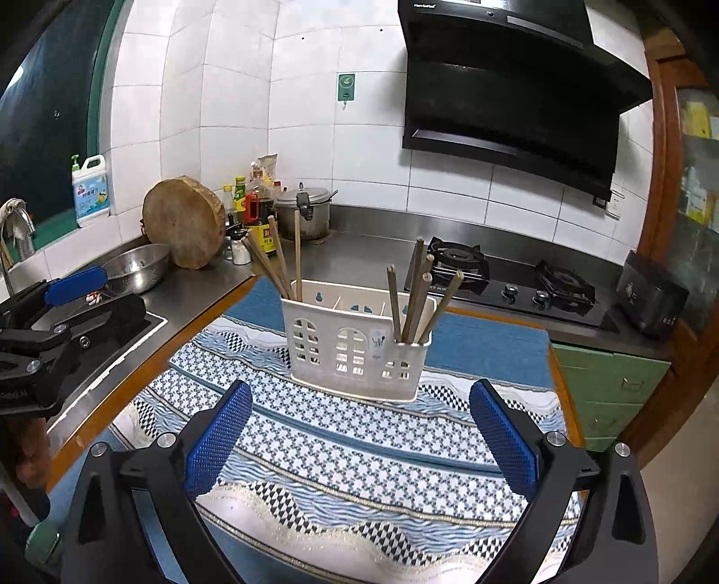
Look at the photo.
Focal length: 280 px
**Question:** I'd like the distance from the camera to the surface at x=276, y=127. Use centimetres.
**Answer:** 103.0 cm

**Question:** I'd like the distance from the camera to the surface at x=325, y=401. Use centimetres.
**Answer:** 37.8 cm

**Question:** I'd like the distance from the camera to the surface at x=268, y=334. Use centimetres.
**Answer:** 50.2 cm

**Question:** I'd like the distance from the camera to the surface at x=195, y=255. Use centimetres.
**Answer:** 76.4 cm

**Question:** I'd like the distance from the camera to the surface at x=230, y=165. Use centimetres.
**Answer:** 89.0 cm

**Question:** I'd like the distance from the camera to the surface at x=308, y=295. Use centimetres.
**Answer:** 39.0 cm

